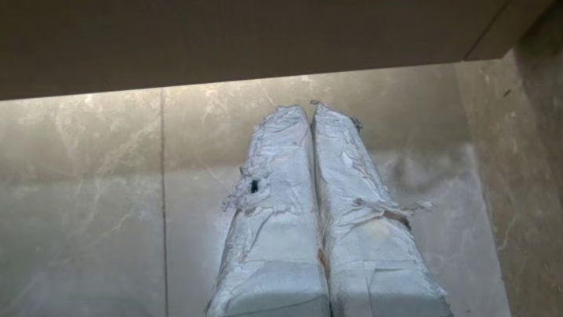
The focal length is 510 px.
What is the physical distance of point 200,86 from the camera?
0.967 meters

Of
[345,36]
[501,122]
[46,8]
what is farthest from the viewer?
[501,122]

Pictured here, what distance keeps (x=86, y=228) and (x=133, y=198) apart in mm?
95

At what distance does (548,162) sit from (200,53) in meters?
0.497

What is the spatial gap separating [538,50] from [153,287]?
0.692 meters

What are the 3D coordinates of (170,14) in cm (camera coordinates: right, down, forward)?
(-12.8, -16.4, 57.4)

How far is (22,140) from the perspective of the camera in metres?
0.931

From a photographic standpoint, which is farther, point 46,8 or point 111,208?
point 111,208

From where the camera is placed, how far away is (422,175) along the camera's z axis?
3.020 feet

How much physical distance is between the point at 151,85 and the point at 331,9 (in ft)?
0.949

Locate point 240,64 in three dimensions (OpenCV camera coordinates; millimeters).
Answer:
(-58, -129, 700)

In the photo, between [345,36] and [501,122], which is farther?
[501,122]

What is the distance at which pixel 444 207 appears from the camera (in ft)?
2.957

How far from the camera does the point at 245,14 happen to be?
589 mm

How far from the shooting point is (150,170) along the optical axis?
916 millimetres

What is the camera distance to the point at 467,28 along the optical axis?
67.1 centimetres

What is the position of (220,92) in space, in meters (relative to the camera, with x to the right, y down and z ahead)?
(-0.117, -0.124, 0.965)

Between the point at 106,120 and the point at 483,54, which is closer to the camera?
the point at 483,54

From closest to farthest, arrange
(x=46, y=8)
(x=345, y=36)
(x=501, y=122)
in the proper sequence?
(x=46, y=8) < (x=345, y=36) < (x=501, y=122)

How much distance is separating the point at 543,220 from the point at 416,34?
32.3cm

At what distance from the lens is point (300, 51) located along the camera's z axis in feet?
2.244

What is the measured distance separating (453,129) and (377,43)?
341 millimetres

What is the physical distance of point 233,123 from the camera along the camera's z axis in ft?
3.105
